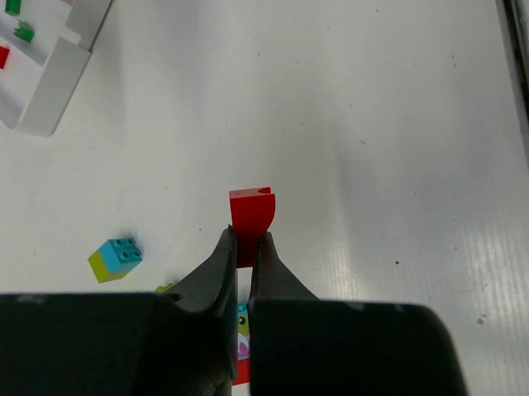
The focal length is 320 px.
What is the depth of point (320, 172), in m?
0.29
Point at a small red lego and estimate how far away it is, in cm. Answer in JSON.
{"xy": [252, 205], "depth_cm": 13.4}
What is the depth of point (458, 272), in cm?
24.1
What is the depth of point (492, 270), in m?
0.23
